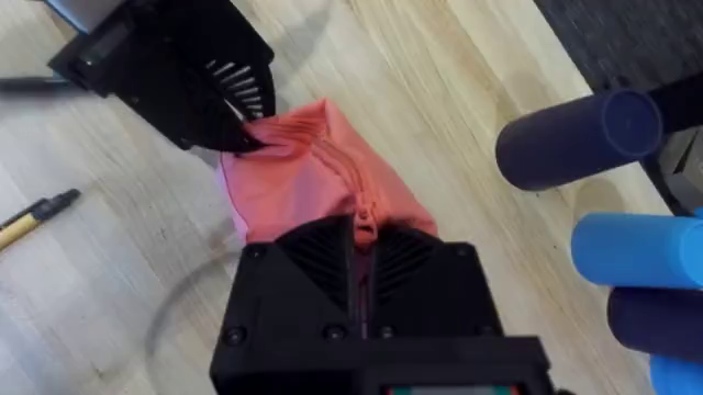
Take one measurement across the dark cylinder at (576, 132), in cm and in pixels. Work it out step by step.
Actual span ≈ 6.1 cm
Opposite edges: (567, 103), (590, 175)
Span in pixels = √((590 − 567)² + (175 − 103)²) = 76 px
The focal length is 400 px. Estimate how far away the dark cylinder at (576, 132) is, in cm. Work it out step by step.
Distance = focal length × actual span ÷ span in pixels = 400 × 6.1 ÷ 76 = 32.1 cm
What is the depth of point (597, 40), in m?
1.472
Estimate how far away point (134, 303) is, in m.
0.324
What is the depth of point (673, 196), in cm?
141.5
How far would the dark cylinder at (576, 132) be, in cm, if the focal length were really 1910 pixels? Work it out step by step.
Distance = focal length × actual span ÷ span in pixels = 1910 × 6.1 ÷ 76 = 153.3 cm
